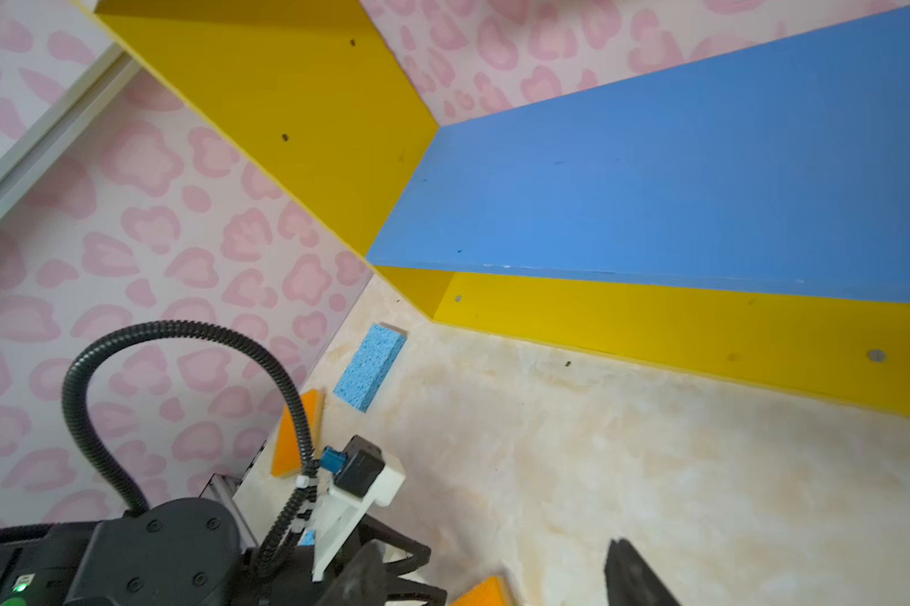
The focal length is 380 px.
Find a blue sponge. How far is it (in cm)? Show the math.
Position in the image: (357, 386)
Endpoints: (348, 402), (390, 330)
Size in pixels = √((390 − 348)² + (402 − 330)²) = 83 px
Actual size ≈ 11.6 cm
Distance from the camera = focal length × actual size ÷ size in pixels = 380 × 11.6 ÷ 83 = 53.1 cm
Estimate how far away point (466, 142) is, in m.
0.45
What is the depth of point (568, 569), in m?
0.33
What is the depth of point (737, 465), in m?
0.30
